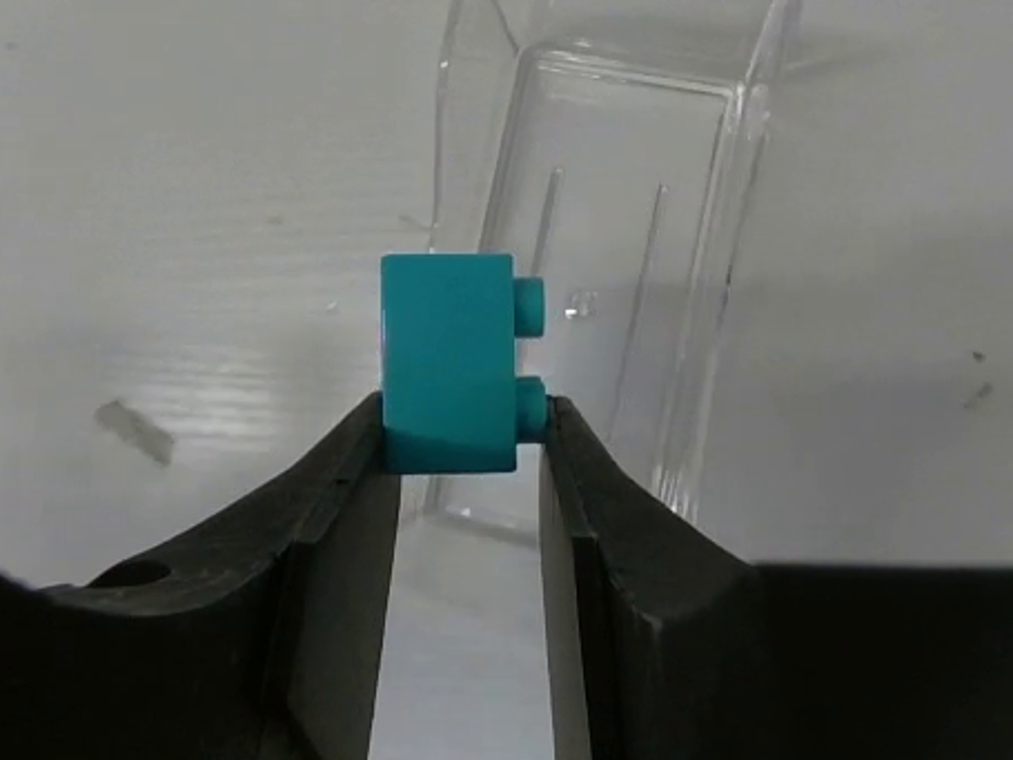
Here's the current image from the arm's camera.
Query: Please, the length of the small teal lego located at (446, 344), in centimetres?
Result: I make the small teal lego located at (446, 344) about 3.3 centimetres.
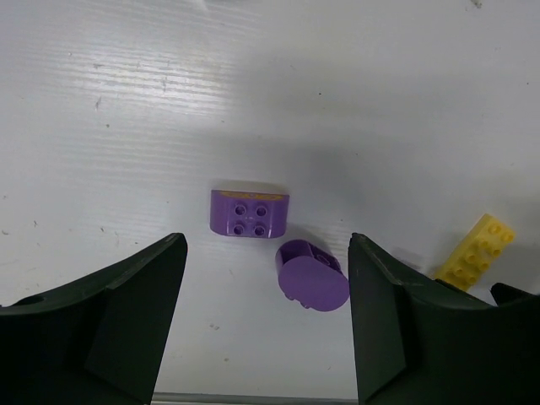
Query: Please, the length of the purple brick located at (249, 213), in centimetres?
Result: I make the purple brick located at (249, 213) about 6.0 centimetres.
